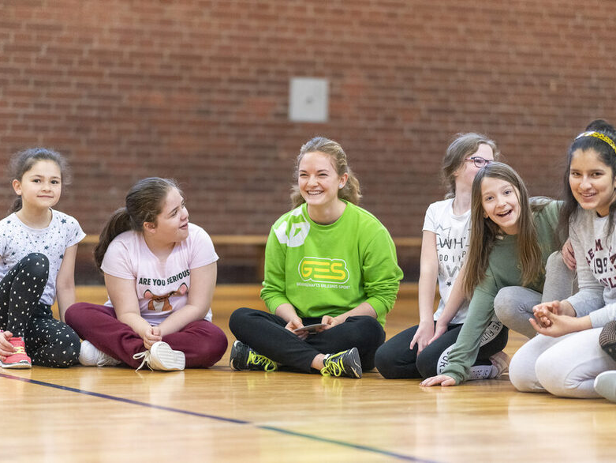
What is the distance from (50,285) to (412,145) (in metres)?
6.21

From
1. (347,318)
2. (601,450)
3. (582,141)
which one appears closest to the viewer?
(601,450)

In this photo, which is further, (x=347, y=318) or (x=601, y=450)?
(x=347, y=318)

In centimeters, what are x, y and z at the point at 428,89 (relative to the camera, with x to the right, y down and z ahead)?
(76, -89, 1207)

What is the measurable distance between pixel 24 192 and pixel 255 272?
218 inches

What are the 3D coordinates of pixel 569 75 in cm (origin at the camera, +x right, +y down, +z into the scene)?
(172, -102, 1262)

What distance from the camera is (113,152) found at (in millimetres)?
10972

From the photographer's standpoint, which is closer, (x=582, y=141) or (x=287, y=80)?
(x=582, y=141)

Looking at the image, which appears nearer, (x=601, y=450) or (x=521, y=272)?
(x=601, y=450)

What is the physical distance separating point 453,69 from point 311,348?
6775mm

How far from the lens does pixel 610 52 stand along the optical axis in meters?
12.8

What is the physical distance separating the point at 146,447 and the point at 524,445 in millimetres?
667

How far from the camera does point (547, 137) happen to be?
495 inches

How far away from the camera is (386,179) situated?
473 inches

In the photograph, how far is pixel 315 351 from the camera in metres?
5.57

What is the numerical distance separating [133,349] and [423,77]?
660cm

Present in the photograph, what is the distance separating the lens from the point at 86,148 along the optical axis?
10.9 meters

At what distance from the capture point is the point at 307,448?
3.25 m

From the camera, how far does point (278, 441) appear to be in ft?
11.1

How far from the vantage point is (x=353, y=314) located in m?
5.72

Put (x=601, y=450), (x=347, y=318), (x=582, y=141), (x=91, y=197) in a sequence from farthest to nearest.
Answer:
1. (x=91, y=197)
2. (x=347, y=318)
3. (x=582, y=141)
4. (x=601, y=450)

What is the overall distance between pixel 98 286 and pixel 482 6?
3.28 metres

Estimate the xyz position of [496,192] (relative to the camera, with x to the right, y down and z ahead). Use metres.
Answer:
(0.50, -0.10, 5.06)
